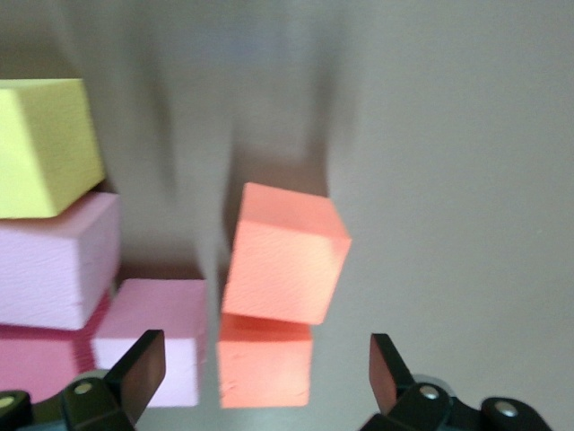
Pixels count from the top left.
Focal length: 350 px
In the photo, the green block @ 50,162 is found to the left of the gripper.
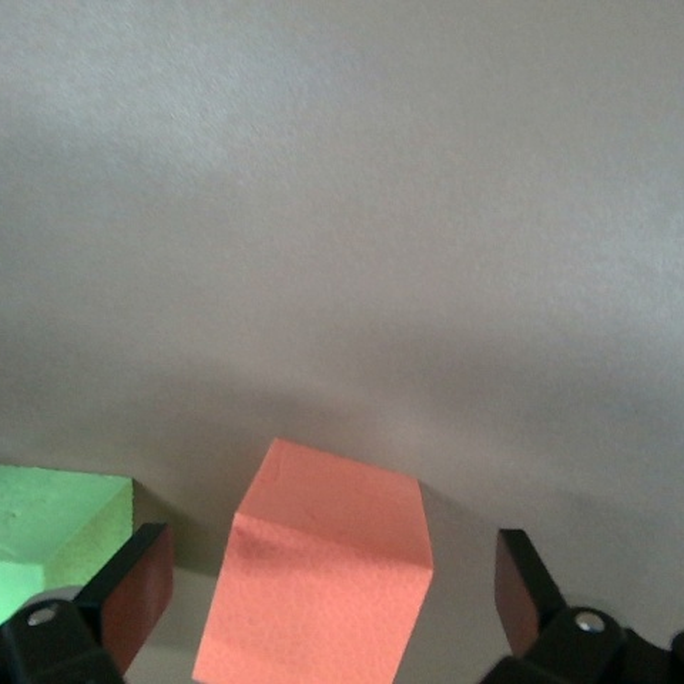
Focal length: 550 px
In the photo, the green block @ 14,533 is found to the left of the gripper.
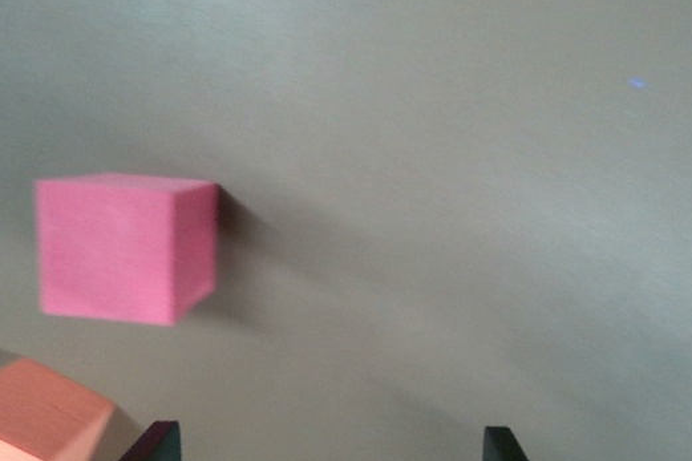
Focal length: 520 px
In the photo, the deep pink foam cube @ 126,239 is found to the left of the gripper.
